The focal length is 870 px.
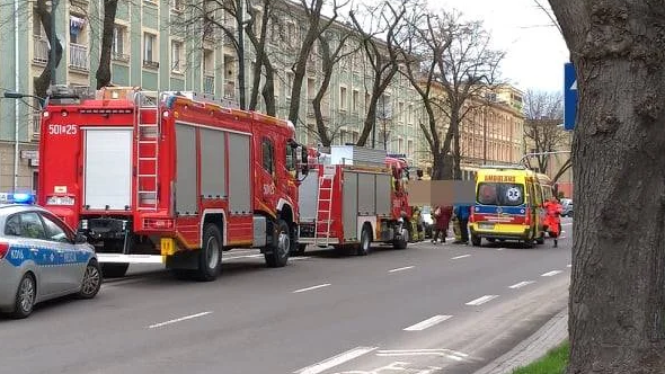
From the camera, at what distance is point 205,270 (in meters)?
16.9

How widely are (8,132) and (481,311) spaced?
29.6 m

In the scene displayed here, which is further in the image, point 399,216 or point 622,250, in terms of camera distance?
point 399,216

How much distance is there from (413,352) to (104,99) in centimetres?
863

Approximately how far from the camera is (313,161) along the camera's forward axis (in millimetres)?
24866

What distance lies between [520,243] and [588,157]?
29647 mm

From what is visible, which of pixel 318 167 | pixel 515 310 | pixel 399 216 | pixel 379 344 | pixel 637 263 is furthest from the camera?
pixel 399 216

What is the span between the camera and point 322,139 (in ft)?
126

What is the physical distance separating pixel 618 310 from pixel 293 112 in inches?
1114

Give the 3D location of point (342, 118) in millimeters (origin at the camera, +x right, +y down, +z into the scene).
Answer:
(704, -4996, 63816)

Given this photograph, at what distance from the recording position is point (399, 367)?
8.96 meters

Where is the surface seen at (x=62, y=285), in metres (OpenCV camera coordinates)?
(-3.95, 1.44, 12.74)

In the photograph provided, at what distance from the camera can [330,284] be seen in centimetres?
1736

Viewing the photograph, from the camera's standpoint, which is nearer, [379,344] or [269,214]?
[379,344]

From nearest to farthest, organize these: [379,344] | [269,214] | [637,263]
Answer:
1. [637,263]
2. [379,344]
3. [269,214]

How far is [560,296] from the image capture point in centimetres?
1606

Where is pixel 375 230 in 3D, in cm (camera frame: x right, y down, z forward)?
(136, 136, 2722)

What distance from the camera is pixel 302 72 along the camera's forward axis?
109 feet

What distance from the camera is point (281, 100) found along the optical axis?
59.7 metres

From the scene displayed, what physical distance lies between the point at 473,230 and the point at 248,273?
14709 mm

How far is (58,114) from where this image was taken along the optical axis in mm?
15945

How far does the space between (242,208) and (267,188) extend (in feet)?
4.40

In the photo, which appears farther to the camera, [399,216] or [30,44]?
[30,44]
